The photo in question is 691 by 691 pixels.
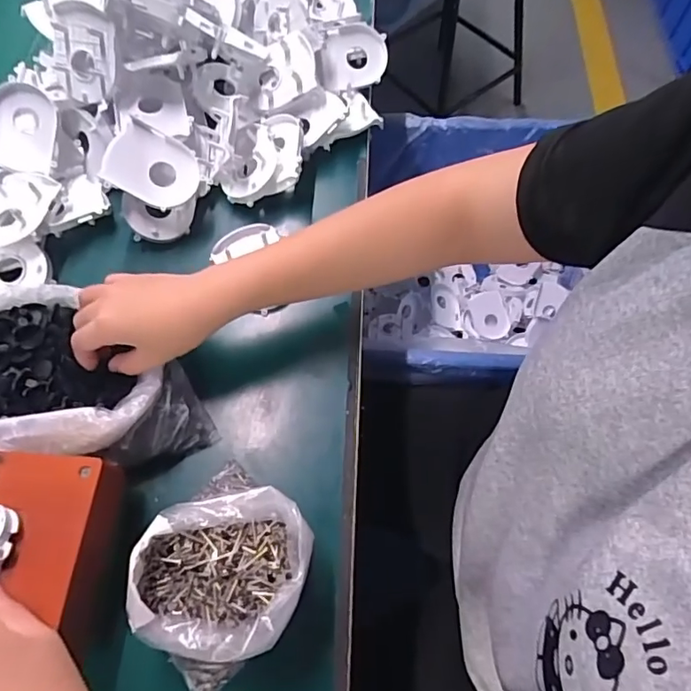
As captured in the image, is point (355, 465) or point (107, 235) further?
point (107, 235)

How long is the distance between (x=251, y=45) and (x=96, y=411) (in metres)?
0.392

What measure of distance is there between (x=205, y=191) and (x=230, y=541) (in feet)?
1.093

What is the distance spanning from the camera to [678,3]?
1.356m

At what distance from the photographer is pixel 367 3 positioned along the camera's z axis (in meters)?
0.644

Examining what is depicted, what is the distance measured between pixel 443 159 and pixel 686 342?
626mm

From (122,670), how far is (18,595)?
9.3cm

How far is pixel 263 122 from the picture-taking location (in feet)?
1.734

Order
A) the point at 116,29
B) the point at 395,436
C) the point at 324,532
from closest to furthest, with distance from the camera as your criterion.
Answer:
the point at 324,532, the point at 116,29, the point at 395,436

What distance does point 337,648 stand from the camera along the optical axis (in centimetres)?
35.7

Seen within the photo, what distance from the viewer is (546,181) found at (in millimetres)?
314

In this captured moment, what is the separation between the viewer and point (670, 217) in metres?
0.257

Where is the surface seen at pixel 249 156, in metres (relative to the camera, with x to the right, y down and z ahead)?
(-0.094, -0.184, 0.512)

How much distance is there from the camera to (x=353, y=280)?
0.416 m

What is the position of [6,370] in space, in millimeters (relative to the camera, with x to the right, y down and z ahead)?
(-277, 21, 429)

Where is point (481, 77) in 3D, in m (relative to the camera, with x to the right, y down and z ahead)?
(0.350, -0.690, 1.350)

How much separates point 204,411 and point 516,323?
0.596 meters

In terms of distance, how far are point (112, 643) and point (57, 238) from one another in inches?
14.07

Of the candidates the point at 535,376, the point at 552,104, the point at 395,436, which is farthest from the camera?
the point at 552,104

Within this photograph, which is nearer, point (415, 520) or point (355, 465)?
point (355, 465)

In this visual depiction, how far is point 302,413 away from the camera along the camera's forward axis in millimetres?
435

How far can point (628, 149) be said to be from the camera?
278mm

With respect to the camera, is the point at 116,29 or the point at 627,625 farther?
the point at 116,29
